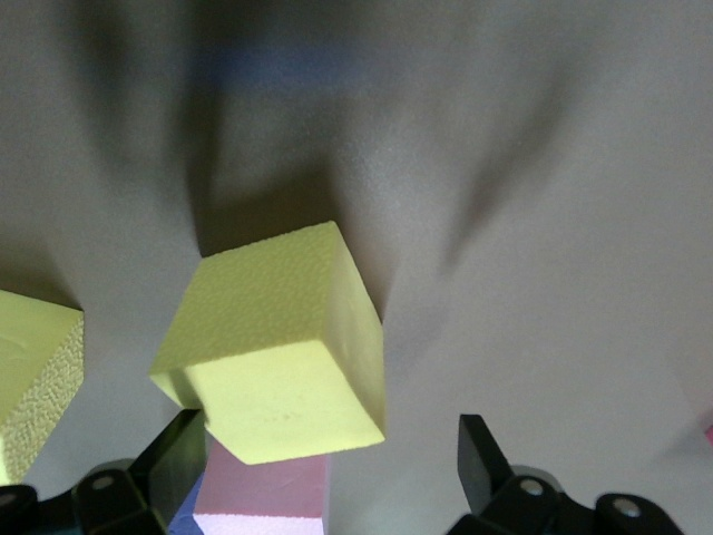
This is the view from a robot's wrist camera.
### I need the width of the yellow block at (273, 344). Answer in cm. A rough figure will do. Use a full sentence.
The yellow block at (273, 344) is roughly 9 centimetres across.

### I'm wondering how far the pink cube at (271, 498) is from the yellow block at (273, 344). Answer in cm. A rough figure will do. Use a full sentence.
Measured in 3D, the distance from the yellow block at (273, 344) to the pink cube at (271, 498) is 12 centimetres.

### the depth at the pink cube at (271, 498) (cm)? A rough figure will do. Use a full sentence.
The depth of the pink cube at (271, 498) is 20 centimetres.

